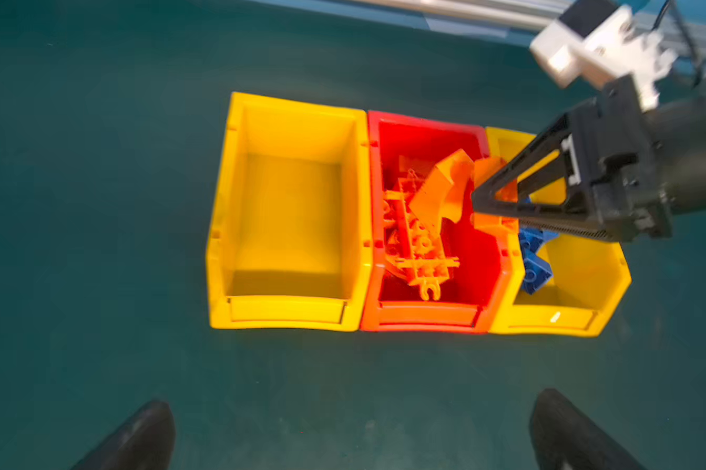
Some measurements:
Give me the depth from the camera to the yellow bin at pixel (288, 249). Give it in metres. Around 0.340 m
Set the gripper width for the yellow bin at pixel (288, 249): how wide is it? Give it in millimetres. Around 120 mm
